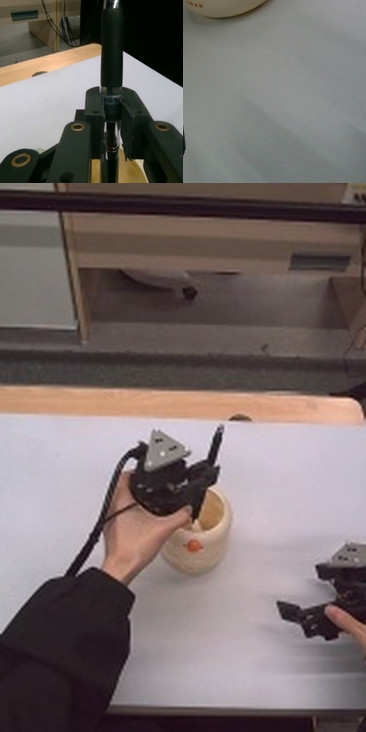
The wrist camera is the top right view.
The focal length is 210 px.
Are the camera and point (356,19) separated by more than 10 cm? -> Yes
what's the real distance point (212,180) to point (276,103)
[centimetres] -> 5.9 cm
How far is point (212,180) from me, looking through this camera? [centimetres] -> 11.6 cm
